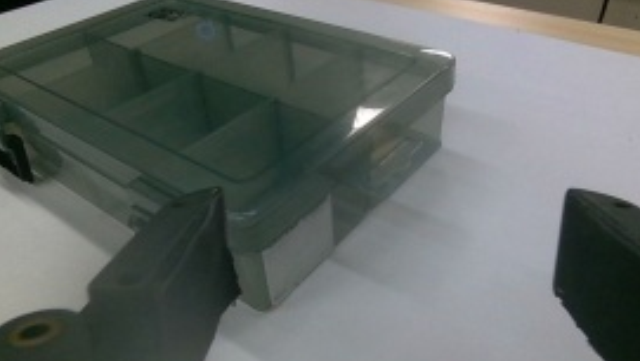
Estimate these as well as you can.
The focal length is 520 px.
Where along the depth axis is the spot at pixel (584,246), counting from the camera? Use a full sentence. The spot at pixel (584,246) is at a depth of 85 mm.
Is the spot at pixel (357,140) farther from the camera than the spot at pixel (166,251)? yes
What's the depth of the spot at pixel (468,182) in this frame? Use a full sentence. The distance between the lens and the spot at pixel (468,182) is 225 mm.
For the spot at pixel (513,340) and the spot at pixel (513,1), which is farther from the camera? Use a full sentence. Given the spot at pixel (513,340) and the spot at pixel (513,1), the farther one from the lens is the spot at pixel (513,1).
Report the depth value at the spot at pixel (374,340). Use a full sentence. The picture puts the spot at pixel (374,340) at a depth of 165 mm.
